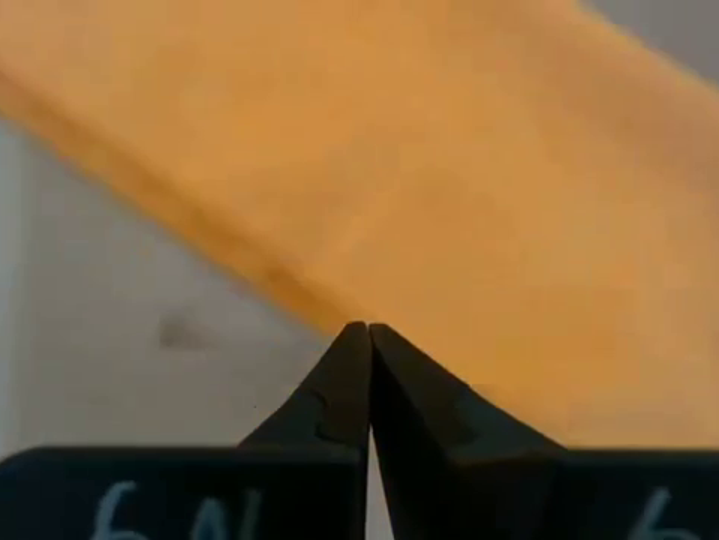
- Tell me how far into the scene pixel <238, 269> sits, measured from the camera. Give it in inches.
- Pixel <238, 269> is at a depth of 6.4 in.
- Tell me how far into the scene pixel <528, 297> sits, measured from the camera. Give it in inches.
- Pixel <528, 297> is at a depth of 6.8 in.
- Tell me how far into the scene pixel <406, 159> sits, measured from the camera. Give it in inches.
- Pixel <406, 159> is at a depth of 6.9 in.
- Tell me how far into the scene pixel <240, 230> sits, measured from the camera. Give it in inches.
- Pixel <240, 230> is at a depth of 6.5 in.
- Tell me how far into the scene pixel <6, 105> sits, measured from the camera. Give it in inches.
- Pixel <6, 105> is at a depth of 6.4 in.
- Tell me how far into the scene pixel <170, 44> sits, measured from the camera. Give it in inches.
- Pixel <170, 44> is at a depth of 6.7 in.
